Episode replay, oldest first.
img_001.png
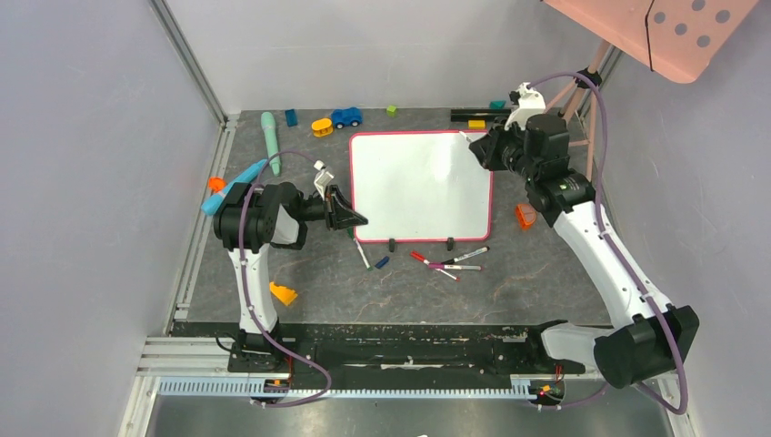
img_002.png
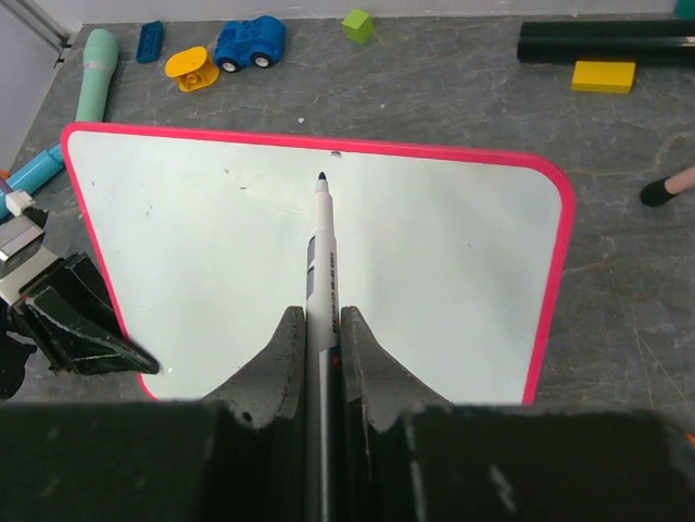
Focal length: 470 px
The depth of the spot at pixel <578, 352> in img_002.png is 39.0 cm.
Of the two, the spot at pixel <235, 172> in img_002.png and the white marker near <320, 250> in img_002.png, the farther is the spot at pixel <235, 172> in img_002.png.
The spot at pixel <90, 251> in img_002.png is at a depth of 58.8 cm.
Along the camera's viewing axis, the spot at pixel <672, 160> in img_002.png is 41.7 cm out.
